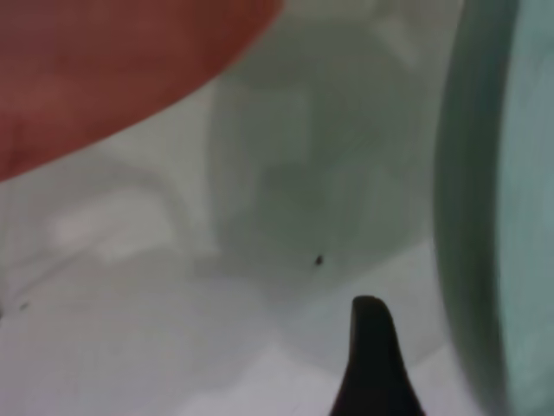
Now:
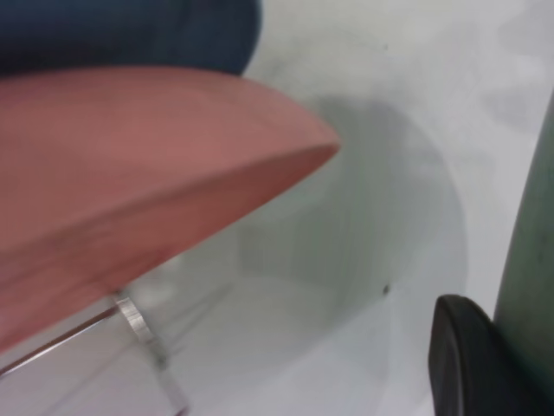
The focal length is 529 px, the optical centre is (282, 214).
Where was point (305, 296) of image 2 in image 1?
[215, 253]
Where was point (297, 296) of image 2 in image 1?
[205, 252]
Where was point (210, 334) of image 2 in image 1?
[77, 284]
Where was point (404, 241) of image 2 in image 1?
[349, 204]
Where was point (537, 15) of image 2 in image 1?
out of view
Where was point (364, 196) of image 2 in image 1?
[312, 141]
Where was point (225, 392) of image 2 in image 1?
[86, 362]
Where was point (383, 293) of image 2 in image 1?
[314, 263]
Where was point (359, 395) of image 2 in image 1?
[263, 382]
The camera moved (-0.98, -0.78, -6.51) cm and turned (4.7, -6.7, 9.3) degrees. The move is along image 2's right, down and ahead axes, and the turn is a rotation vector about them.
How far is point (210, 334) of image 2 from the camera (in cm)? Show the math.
Same point in image 1: (77, 284)
Lens distortion: small
With the camera's turn undone = (77, 284) rotated by (-4.7, 6.7, -9.3) degrees = (159, 352)
Shift in x = 159 - 210 = -51 px
Pixels from centre = 159 - 282 = -123 px
Depth = (focal length × move right - pixels from centre × move ahead) / shift = (529 × (-0.98) - (-123) × (-6.51)) / (-51) = (-518.42 - 800.73) / (-51) = -1319.15 / (-51) = 25.9 cm
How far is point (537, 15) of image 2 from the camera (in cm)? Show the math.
Same point in image 1: out of view, so can't triangulate
Depth by eye ≈ 40.3 cm
